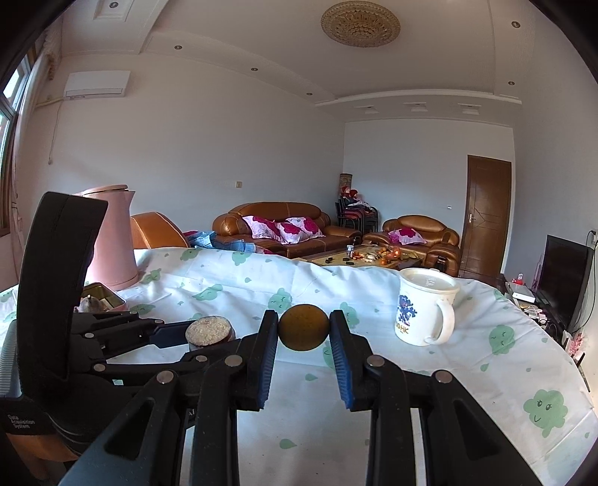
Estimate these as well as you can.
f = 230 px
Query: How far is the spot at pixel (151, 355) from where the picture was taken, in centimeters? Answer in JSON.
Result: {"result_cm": 22.4}
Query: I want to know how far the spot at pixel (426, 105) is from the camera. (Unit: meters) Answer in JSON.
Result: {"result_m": 2.788}
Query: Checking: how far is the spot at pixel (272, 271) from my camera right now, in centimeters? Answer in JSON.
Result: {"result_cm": 45.2}
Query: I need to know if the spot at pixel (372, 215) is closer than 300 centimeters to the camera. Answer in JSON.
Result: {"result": false}
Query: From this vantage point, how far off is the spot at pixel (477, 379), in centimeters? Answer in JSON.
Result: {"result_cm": 19.3}
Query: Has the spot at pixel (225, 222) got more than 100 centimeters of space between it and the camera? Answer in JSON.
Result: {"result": true}
